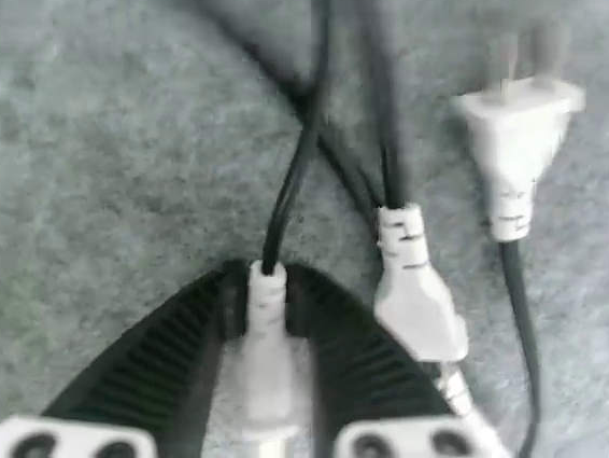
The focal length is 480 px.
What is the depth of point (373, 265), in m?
0.125
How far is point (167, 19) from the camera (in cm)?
9.4
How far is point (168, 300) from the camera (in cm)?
11.0
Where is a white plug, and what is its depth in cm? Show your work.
Pixel: (413, 302)
Endpoints: (378, 214), (437, 361)
Size in pixels = sqrt((437 - 378)^2 + (361 - 214)^2) = 158 px
Actual size: about 3.9 cm
Distance from the camera = focal length * actual size / size in pixels = 480 * 3.9 / 158 = 11.8 cm
